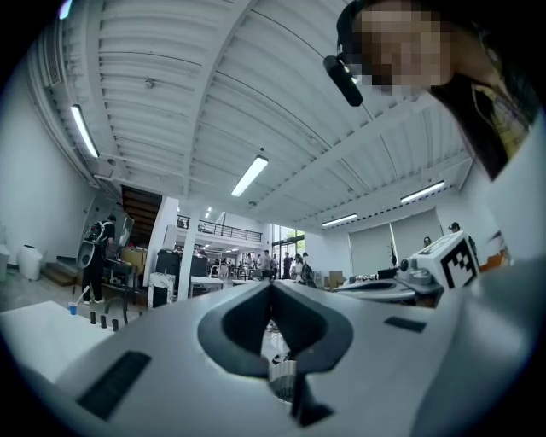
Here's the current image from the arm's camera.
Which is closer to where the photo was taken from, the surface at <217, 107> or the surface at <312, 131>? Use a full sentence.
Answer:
Comparing how far the surface at <217, 107> and the surface at <312, 131> are from the camera, the nearer is the surface at <217, 107>.
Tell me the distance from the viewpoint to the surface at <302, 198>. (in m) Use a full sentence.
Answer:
The distance between the lens and the surface at <302, 198> is 3.15 meters.
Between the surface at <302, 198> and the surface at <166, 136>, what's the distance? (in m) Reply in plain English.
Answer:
Straight-line distance, the surface at <302, 198> to the surface at <166, 136>: 3.02 meters.
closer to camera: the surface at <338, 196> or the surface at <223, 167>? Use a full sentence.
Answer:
In the comparison between the surface at <338, 196> and the surface at <223, 167>, the closer to the camera is the surface at <223, 167>.
